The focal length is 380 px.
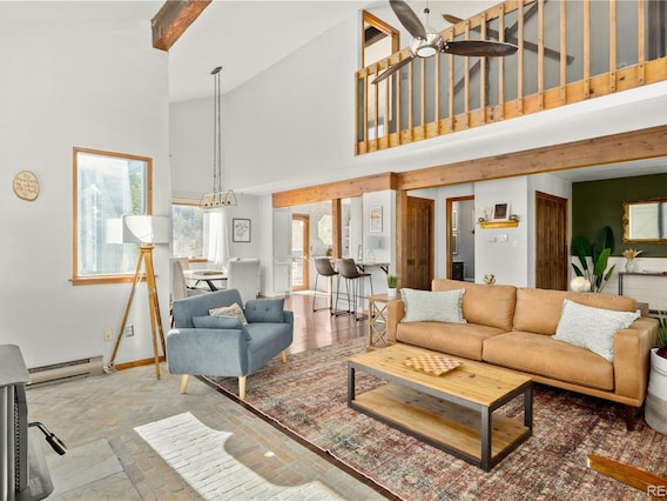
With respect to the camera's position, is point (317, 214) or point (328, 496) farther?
point (317, 214)

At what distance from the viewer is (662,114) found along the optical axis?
316cm

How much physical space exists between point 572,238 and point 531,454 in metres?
6.16

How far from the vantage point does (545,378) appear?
2.86m

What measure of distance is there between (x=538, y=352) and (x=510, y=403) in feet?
1.52

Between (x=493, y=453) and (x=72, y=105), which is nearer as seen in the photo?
(x=493, y=453)

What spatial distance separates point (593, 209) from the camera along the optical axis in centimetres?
697

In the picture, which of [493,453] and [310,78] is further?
[310,78]

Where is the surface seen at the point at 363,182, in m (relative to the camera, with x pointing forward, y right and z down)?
(6.46, 0.52, -1.15)

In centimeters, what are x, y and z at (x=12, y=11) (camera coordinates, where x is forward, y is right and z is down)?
(316, -258, -192)

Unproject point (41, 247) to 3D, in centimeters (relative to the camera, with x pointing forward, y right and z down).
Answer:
(353, -263, -3)

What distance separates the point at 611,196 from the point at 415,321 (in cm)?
540

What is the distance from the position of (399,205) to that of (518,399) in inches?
144

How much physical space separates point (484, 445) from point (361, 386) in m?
1.38

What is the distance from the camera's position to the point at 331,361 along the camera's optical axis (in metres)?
4.00

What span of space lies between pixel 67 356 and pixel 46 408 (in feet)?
2.42

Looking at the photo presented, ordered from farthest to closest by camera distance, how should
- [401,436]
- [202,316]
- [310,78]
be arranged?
[310,78], [202,316], [401,436]

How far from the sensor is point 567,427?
8.34 feet

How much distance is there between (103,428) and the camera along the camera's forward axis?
269cm

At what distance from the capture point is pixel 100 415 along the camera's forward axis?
2892 mm

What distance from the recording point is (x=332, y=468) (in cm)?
214

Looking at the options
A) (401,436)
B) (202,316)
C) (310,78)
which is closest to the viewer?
(401,436)

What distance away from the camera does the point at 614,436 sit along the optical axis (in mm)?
2416
